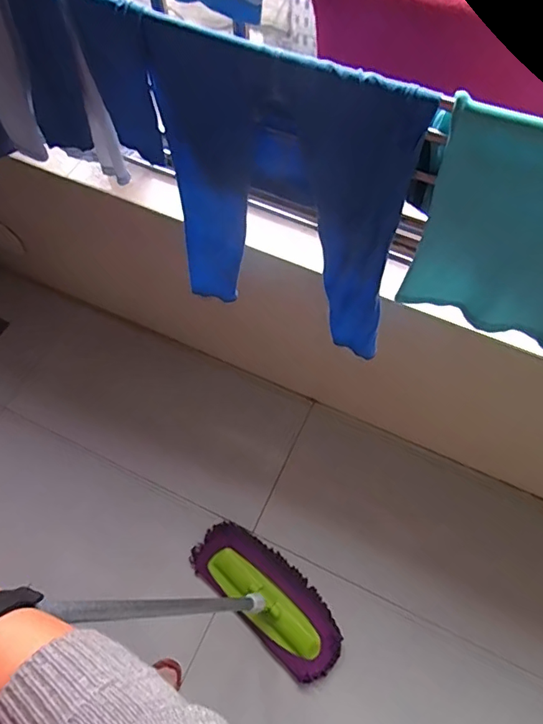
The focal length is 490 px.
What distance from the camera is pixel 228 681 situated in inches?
43.10

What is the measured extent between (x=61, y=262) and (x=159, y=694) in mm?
1298

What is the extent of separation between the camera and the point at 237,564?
1187mm

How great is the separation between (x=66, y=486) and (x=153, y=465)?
245 millimetres

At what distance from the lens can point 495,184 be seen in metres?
0.520

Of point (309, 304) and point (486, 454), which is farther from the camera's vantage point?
point (486, 454)

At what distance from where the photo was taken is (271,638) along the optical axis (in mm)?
1130

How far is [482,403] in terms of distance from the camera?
152.4 cm

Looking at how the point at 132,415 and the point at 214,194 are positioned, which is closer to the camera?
the point at 214,194

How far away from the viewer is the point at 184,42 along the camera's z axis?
1.773 ft

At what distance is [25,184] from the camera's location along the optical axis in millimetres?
1171

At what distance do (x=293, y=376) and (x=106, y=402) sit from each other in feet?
1.886

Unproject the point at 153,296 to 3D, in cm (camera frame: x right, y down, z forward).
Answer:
(-34.4, -19.0, 144.3)

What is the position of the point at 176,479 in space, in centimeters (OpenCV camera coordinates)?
(-28.7, 35.5, 149.6)

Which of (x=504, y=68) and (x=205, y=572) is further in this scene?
(x=205, y=572)

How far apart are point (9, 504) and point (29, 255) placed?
680 mm

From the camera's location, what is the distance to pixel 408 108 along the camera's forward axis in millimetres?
471

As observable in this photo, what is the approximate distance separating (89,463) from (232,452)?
16.39 inches

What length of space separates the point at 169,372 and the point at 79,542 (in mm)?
531

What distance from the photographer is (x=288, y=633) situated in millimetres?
1129

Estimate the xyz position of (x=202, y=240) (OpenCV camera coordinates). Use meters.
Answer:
(-0.113, -0.198, 0.810)

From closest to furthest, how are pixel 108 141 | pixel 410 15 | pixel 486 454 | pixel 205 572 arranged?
pixel 410 15 → pixel 108 141 → pixel 205 572 → pixel 486 454

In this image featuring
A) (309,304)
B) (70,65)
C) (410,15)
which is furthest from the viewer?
(309,304)
